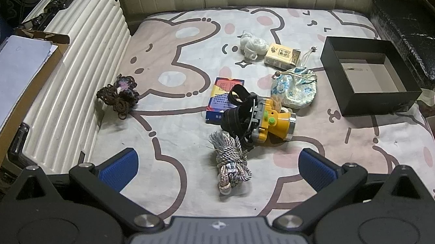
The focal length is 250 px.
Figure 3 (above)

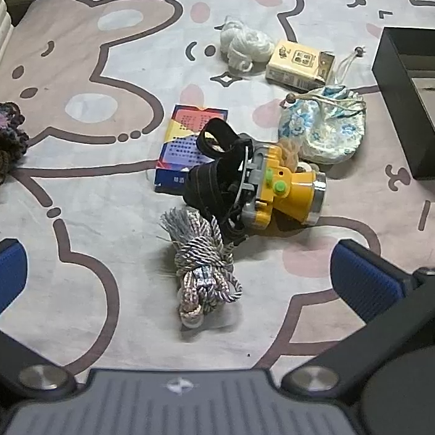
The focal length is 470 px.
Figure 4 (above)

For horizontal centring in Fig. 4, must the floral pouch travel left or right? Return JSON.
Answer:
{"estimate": "left"}
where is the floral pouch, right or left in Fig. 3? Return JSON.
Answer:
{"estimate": "right"}
